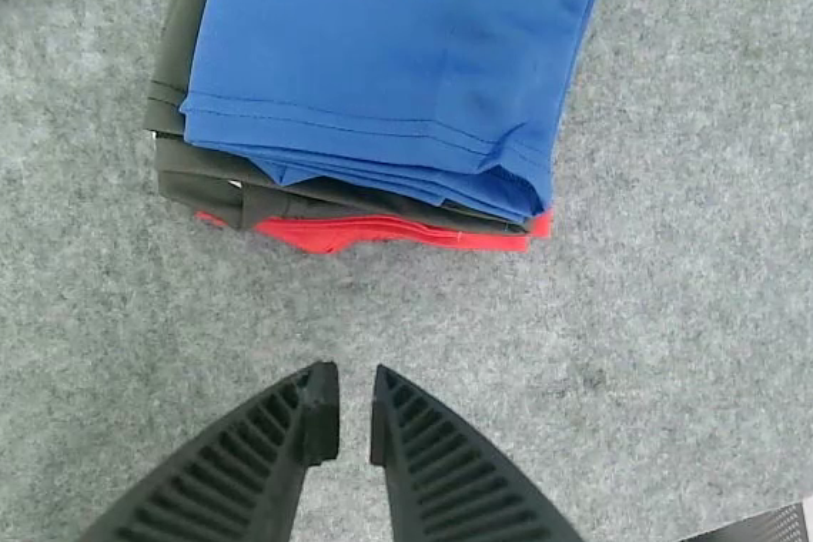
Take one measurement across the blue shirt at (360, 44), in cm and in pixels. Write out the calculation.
Actual size ≈ 14.1 cm
Endpoints: (203, 19), (569, 78)
Apparent size = √((569 - 203)² + (78 - 19)²) = 371 px
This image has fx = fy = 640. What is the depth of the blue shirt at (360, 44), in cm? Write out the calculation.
Depth = focal length × actual size / apparent size = 640 × 14.1 / 371 = 24.3 cm
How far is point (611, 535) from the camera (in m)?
0.34
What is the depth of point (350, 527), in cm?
30.2
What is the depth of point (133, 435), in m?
0.27
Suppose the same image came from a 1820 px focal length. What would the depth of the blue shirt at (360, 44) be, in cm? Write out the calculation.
Depth = focal length × actual size / apparent size = 1820 × 14.1 / 371 = 69.2 cm
